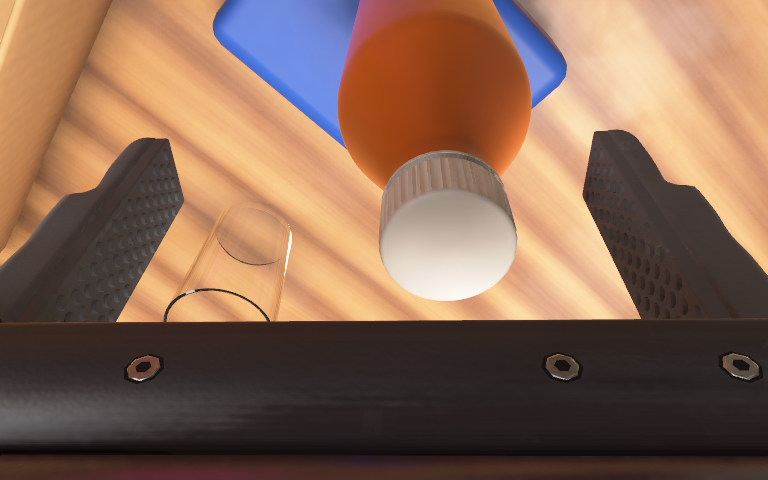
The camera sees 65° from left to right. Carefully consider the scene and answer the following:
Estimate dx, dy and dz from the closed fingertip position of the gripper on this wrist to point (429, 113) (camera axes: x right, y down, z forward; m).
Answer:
(0.013, -0.014, -0.001)

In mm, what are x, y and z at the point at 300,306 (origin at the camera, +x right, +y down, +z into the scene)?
(-72, 57, 514)

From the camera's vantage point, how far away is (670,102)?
402mm

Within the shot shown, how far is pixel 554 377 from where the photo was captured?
0.070 meters

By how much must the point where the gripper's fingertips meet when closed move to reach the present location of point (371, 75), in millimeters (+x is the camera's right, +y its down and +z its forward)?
(-3, -30, 18)

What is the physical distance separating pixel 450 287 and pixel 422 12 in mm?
92

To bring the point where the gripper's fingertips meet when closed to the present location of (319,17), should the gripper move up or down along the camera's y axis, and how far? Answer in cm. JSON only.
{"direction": "up", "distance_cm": 10.0}

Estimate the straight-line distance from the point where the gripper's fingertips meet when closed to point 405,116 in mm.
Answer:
16

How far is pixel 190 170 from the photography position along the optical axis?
0.441m

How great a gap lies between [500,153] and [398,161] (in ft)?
0.102

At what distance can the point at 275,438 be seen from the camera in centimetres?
6.4

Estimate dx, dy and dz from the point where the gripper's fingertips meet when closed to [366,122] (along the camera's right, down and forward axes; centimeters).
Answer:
(-0.4, -1.5, 1.5)

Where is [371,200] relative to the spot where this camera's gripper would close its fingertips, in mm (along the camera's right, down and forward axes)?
(-8, -10, 289)

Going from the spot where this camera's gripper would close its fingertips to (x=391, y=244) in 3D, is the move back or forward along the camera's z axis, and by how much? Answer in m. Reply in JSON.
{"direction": "back", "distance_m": 0.025}

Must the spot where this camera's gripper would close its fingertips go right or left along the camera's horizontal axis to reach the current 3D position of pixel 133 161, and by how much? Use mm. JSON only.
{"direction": "left", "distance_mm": 60}

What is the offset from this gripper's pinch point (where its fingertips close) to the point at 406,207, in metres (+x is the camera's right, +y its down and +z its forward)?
(0.006, 0.013, -0.031)

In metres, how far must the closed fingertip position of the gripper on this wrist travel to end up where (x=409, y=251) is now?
0.034

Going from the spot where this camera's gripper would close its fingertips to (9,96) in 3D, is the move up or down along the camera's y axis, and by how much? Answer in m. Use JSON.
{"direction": "up", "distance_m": 0.051}

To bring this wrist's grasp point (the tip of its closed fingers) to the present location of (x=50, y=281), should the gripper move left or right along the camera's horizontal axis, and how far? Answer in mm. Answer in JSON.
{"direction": "left", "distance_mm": 60}

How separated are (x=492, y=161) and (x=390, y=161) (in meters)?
0.028
